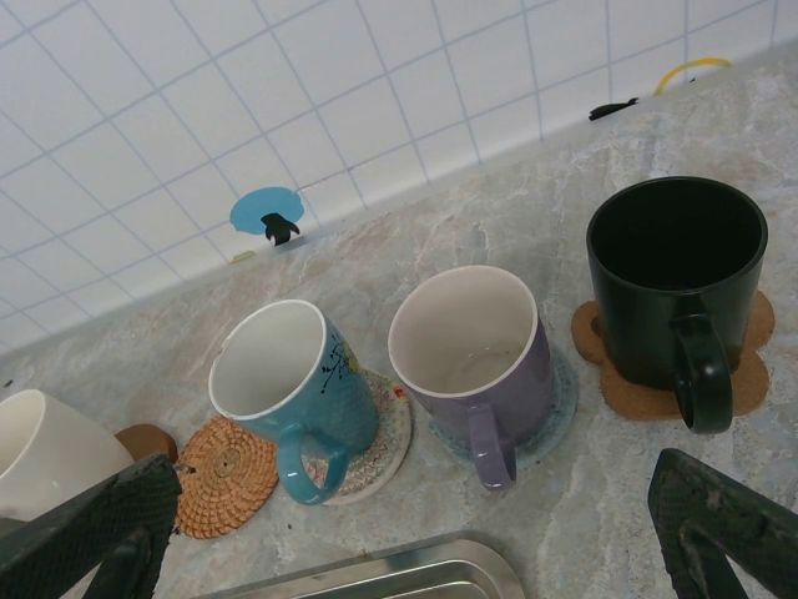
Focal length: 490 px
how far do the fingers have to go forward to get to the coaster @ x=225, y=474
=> Approximately 0.211 meters
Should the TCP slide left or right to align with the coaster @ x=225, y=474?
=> Left
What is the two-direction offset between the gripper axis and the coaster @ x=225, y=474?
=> 0.145 meters to the left, 0.217 meters down
